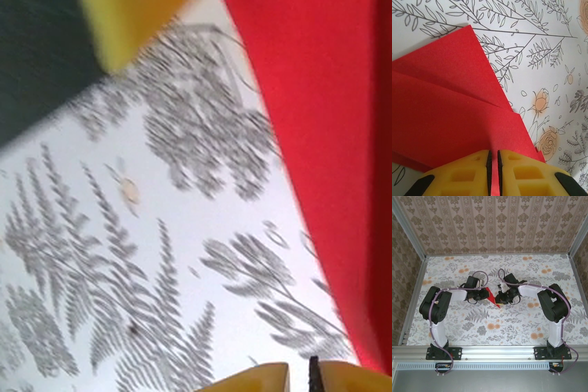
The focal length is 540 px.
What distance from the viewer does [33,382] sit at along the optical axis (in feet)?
1.07

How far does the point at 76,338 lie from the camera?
25.0 centimetres

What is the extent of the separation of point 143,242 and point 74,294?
0.07m

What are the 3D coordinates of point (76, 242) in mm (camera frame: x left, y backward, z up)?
(45, -218, -18)

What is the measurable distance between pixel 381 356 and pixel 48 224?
16.2cm

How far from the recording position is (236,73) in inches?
4.72

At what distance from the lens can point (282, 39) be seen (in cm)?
10.2

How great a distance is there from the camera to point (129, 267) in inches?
7.47

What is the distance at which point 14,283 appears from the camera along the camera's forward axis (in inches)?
11.63

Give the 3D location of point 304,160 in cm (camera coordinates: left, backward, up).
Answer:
(-2.2, -10.7, 0.7)

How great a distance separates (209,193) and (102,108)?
50 mm

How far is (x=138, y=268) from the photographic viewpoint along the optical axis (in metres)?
0.18

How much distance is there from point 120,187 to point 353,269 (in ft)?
0.30

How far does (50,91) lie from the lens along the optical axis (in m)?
0.09

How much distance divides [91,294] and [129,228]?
5.3 cm

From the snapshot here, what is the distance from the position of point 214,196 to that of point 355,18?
2.51 inches

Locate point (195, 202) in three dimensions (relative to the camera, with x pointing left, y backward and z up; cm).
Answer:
(0.0, -14.7, -0.2)

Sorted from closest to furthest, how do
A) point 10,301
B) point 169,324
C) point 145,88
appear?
1. point 145,88
2. point 169,324
3. point 10,301

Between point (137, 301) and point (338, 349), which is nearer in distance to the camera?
point (338, 349)

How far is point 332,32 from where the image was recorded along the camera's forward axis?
0.305 ft

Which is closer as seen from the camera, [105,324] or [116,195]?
[116,195]

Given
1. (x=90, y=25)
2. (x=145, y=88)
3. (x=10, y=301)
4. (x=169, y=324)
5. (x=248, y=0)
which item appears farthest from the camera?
(x=10, y=301)

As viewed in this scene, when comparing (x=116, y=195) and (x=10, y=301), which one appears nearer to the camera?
(x=116, y=195)
